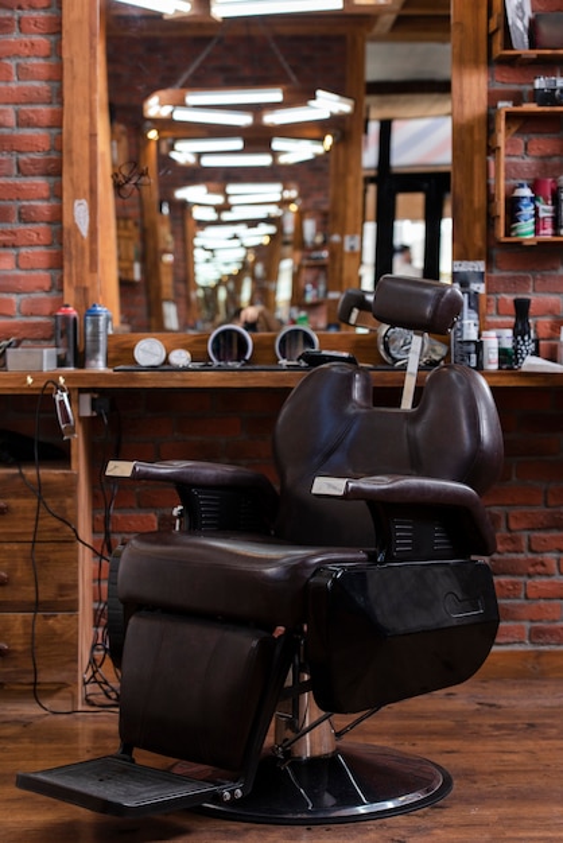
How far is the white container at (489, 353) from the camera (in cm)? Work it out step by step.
Endpoints: (489, 330), (491, 371)
True size ≈ 11.6 cm
Size in pixels = sqrt((491 - 489)^2 + (371 - 330)^2) = 41 px
Focal length ≈ 1270 px
Distance from the camera = focal length * true size / size in pixels = 1270 * 11.6 / 41 = 359.3 cm
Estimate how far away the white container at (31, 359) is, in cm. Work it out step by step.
Endpoints: (5, 359), (57, 359)
True size ≈ 14.6 cm
Size in pixels = 57 - 5 = 52 px
Distance from the camera = focal length * true size / size in pixels = 1270 * 14.6 / 52 = 356.6 cm
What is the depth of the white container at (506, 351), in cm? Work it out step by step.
Endpoints: (504, 328), (506, 369)
True size ≈ 12.0 cm
Size in pixels = sqrt((506 - 504)^2 + (369 - 328)^2) = 41 px
Distance from the camera = focal length * true size / size in pixels = 1270 * 12.0 / 41 = 371.7 cm
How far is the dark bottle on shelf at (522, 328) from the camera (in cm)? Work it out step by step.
Endpoints: (520, 297), (520, 368)
True size ≈ 21.0 cm
Size in pixels = 368 - 297 = 71 px
Distance from the camera = focal length * true size / size in pixels = 1270 * 21.0 / 71 = 375.6 cm
